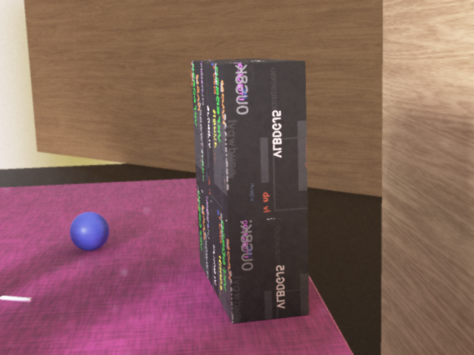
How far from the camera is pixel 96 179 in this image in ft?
14.527

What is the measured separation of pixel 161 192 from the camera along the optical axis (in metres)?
0.995

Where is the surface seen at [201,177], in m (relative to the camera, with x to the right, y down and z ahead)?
(-0.032, 0.000, 0.617)

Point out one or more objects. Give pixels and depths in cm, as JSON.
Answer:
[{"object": "ball", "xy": [89, 231], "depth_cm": 69.9}]

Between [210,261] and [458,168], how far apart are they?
1.179 ft

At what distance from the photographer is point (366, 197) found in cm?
365.3

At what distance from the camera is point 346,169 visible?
378.0 cm

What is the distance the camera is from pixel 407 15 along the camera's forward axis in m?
0.965

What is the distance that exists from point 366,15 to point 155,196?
282.1 cm

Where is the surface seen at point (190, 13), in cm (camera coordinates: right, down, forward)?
(-28.7, -101.6, 435.1)

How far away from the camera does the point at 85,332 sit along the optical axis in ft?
1.683

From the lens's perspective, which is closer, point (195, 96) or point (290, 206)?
point (290, 206)

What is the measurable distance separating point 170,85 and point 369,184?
1.560m

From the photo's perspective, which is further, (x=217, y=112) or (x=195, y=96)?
(x=195, y=96)

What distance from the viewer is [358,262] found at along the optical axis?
8.502ft

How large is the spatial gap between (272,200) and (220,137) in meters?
0.059

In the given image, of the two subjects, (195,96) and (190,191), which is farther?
(190,191)

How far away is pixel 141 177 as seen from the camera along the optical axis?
4426 mm
